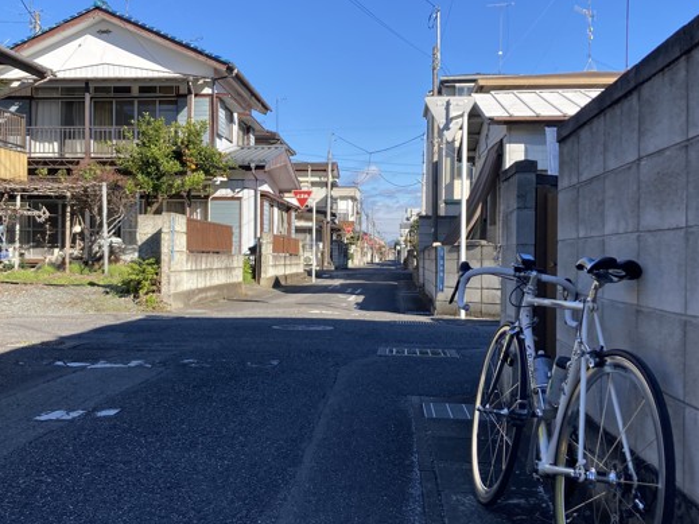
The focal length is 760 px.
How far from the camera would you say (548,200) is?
21.4ft

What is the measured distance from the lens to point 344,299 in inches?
823

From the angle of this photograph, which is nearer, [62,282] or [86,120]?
[62,282]

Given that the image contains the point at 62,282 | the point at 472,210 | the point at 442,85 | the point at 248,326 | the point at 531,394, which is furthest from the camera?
the point at 442,85

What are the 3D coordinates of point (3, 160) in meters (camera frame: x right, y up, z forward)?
(-8.81, 2.58, 18.78)

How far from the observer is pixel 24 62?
16.8m

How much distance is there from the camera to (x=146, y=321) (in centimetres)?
1315

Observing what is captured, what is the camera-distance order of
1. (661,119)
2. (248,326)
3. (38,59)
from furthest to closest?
(38,59) > (248,326) > (661,119)

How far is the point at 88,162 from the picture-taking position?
75.0ft

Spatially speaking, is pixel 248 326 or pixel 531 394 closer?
pixel 531 394

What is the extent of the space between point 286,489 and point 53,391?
11.6 feet

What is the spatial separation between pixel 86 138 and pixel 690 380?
2378 centimetres

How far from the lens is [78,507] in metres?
3.85

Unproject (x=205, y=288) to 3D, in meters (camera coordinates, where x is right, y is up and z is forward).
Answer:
(-3.53, -0.66, 18.33)

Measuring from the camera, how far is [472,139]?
26.9 meters

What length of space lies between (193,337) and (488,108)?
1253 centimetres

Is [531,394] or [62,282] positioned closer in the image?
[531,394]

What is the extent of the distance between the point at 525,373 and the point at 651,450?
1132mm

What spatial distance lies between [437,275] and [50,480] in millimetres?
12572

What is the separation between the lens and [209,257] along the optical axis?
18812 mm

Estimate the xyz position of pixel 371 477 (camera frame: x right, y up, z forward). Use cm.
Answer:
(13, -130, 458)

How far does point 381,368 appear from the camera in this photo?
28.4ft

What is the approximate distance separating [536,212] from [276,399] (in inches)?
111
